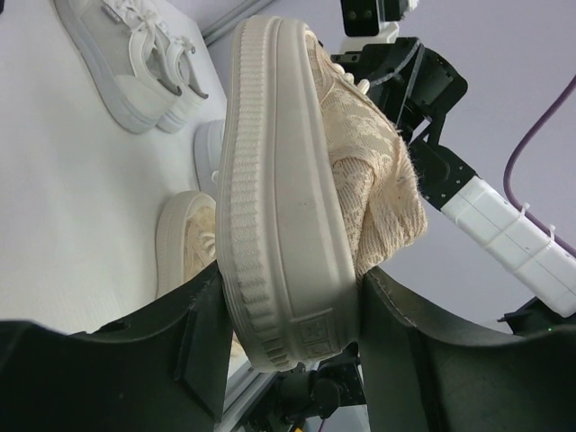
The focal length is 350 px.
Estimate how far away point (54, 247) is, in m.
0.322
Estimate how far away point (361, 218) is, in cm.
12.6
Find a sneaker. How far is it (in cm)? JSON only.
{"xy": [112, 31], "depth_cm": 43.8}
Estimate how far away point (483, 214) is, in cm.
38.6
